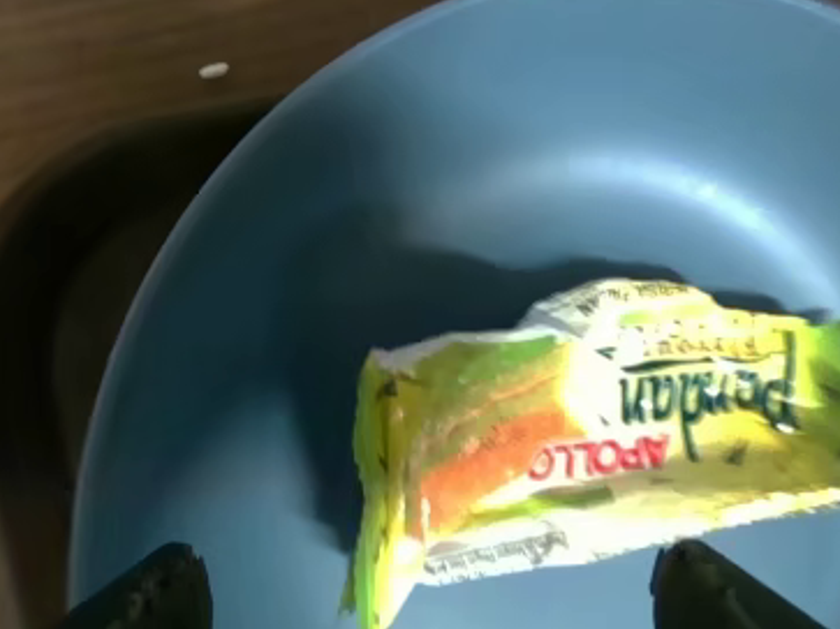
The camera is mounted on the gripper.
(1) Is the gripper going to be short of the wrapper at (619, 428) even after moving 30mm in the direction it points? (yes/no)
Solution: Yes
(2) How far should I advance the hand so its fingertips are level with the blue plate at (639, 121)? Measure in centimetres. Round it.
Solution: I'd say 9cm.
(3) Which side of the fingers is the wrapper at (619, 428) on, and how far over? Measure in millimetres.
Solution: Estimate: 42mm to the right.
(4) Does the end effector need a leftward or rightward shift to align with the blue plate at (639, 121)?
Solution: The answer is right.
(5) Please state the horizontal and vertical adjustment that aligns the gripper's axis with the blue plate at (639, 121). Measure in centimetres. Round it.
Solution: The gripper should go 5cm to the right and 4cm up.
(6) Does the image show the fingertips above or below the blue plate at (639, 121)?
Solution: In the image, the fingertips are below the blue plate at (639, 121).
